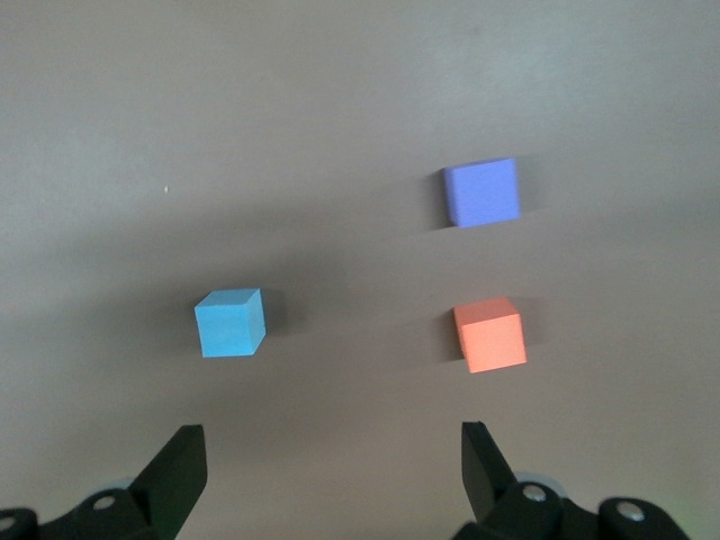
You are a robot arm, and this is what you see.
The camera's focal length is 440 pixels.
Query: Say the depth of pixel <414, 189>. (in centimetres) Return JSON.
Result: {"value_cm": 49.1}
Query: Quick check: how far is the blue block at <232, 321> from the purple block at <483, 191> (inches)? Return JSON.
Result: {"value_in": 11.7}
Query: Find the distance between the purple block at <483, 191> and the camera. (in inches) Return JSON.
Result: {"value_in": 16.9}
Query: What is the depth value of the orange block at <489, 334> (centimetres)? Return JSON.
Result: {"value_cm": 47.4}
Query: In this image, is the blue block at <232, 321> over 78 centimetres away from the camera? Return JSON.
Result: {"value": false}
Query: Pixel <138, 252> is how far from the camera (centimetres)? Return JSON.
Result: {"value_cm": 52.1}
